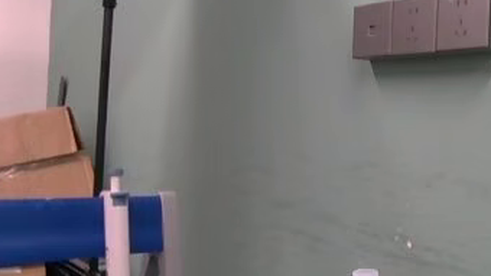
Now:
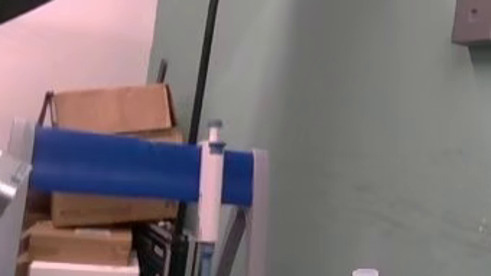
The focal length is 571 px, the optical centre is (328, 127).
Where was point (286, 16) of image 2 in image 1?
[187, 31]
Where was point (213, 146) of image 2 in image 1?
[115, 197]
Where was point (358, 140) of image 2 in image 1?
[271, 157]
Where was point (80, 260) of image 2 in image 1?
out of view
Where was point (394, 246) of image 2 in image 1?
[316, 261]
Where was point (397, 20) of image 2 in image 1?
[299, 35]
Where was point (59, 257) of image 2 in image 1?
out of view
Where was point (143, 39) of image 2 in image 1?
[38, 57]
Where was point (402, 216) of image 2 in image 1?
[320, 230]
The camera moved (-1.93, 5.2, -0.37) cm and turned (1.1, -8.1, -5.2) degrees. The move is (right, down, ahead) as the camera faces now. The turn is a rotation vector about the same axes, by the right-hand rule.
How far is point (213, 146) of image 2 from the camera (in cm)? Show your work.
Same point in image 1: (115, 197)
Lens distortion: small
Without the rotation = (115, 197) rotated by (-1.1, 8.1, 5.2) degrees = (197, 190)
Shift in y = 190 - 146 = 44 px
Pixels from centre = 190 - 127 = 63 px
Depth = (focal length · move down - pixels from centre · move ahead) / shift = (571 · 5.2 - 63 · (-0.37)) / 44 = (2969.2 - (-23.31)) / 44 = 2992.51 / 44 = 68.0 cm
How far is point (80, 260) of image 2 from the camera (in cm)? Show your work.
Same point in image 1: out of view, so can't triangulate
Depth by eye ≈ 172.1 cm
